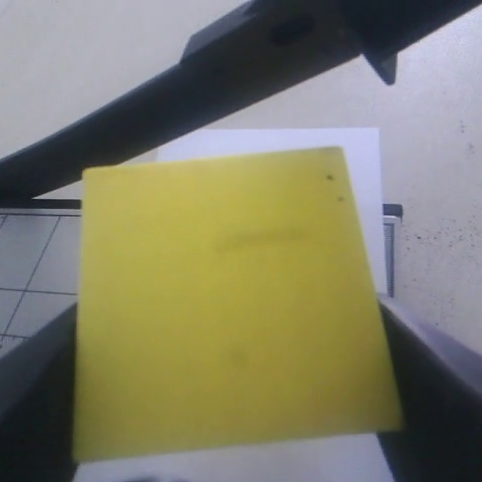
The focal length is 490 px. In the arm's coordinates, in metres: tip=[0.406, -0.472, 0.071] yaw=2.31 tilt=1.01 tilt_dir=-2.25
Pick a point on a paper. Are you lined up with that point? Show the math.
Paper: at (229, 330)
Where the gripper would land if lowered vertically: (239, 350)
Offset right in the image ≈ 0.003 m
Offset up in the image ≈ -0.006 m, ignoring height (the point only appears above the landing spot because of the viewpoint)
Image right, in the arm's axes = (cos(yaw), sin(yaw)) = (cos(2.31), sin(2.31)) = (-0.674, 0.739)
Image up, in the arm's axes = (-sin(yaw), cos(yaw)) = (-0.739, -0.674)
Move = offset right × image right + offset up × image up = 0.003 × (-0.674, 0.739) + (-0.006) × (-0.739, -0.674) = (0.002, 0.006) m
Target = tip + move = (0.406, -0.472) + (0.002, 0.006) = (0.408, -0.466) m
Length of the move = √(0.002² + 0.006²) = 0.006 m
Lined up (within 0.02 m)? 0.006 < 0.02, so yes
